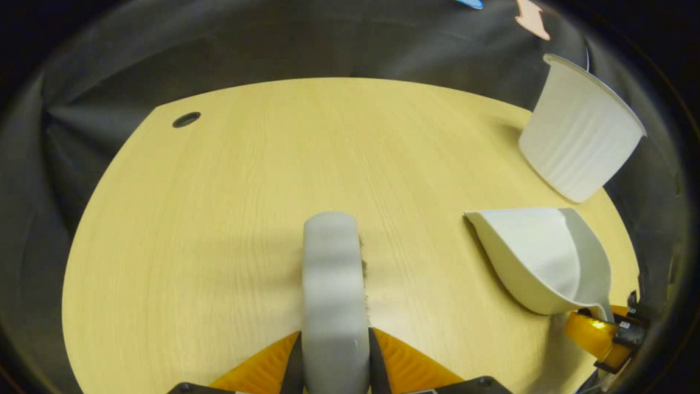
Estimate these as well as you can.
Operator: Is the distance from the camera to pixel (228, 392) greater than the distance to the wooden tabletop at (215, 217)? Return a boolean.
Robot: false
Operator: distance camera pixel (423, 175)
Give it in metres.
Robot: 0.327 metres
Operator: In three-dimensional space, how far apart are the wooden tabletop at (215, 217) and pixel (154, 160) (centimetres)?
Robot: 22.3 centimetres
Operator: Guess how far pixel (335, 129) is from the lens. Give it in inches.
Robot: 15.0 inches
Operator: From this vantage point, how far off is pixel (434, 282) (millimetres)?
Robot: 223 millimetres
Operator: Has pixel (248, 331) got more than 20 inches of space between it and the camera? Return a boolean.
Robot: false
